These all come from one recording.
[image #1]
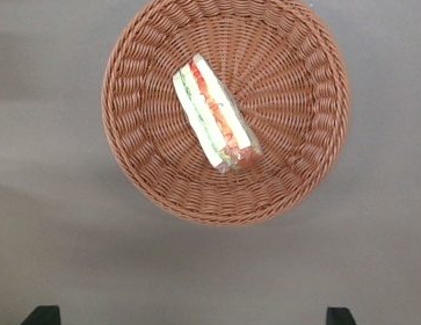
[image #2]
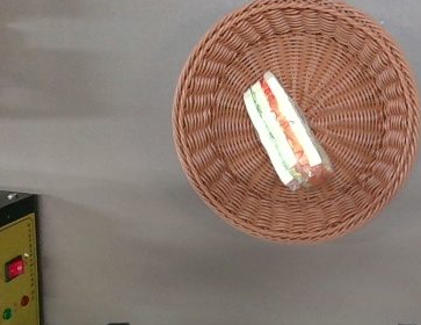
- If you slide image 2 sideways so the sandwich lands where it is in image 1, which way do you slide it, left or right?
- left
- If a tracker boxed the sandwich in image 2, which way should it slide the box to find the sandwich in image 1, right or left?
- left
